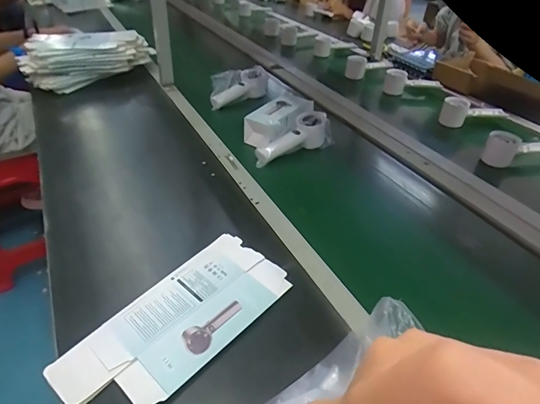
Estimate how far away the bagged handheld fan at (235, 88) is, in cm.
95.2
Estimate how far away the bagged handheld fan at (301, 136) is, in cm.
76.2
